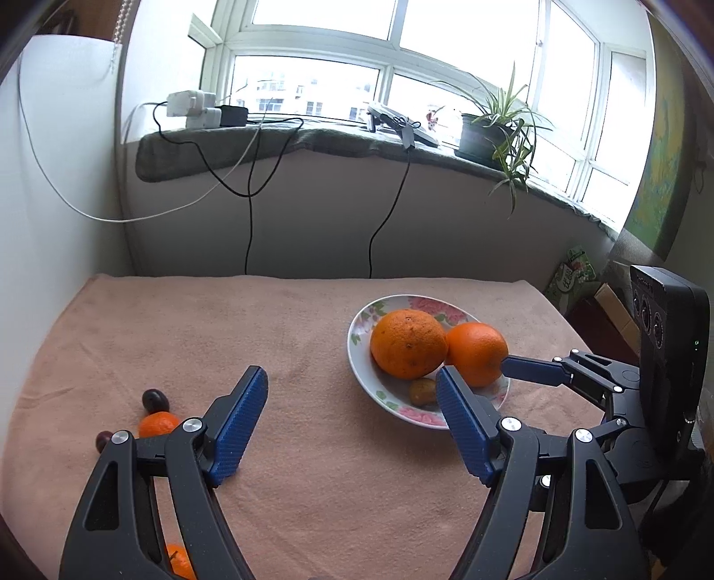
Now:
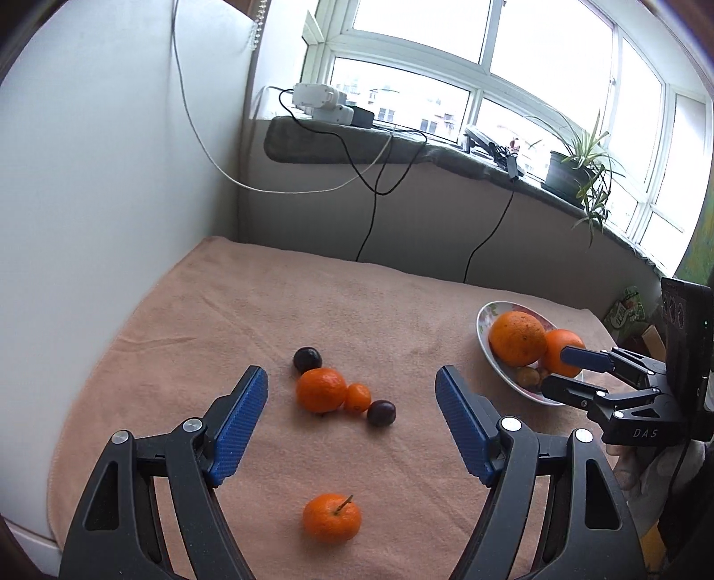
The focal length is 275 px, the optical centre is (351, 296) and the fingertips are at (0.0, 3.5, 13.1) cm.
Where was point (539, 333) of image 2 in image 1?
[431, 336]
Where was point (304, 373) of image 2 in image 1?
[144, 419]
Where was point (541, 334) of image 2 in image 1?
[435, 336]
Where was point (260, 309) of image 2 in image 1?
[123, 350]
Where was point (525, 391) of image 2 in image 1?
[414, 411]
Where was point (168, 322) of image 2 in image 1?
[54, 375]
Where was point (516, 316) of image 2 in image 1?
[398, 318]
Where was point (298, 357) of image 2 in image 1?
[145, 400]
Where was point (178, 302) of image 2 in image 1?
[62, 352]
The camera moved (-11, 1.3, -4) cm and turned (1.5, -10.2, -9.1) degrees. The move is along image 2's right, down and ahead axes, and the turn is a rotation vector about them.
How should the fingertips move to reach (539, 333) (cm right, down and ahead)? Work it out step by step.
In image 1: (431, 336)
Lens distortion: too large to triangulate
Depth ≈ 25.6 cm
Right of the camera ≈ 21.2 cm
Down from the camera ≈ 4.2 cm
Offset = (right, down, depth) − fingertips = (21.2, 4.2, 25.6) − (0.0, 3.5, 13.1) = (21.2, 0.7, 12.5) cm
Between the fingers? no
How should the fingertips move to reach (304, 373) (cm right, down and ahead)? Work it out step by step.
In image 1: (144, 419)
Lens distortion: too large to triangulate
Depth ≈ 21.9 cm
Right of the camera ≈ -3.9 cm
Down from the camera ≈ 6.3 cm
Offset = (right, down, depth) − fingertips = (-3.9, 6.3, 21.9) − (0.0, 3.5, 13.1) = (-3.9, 2.8, 8.8) cm
Between the fingers? no
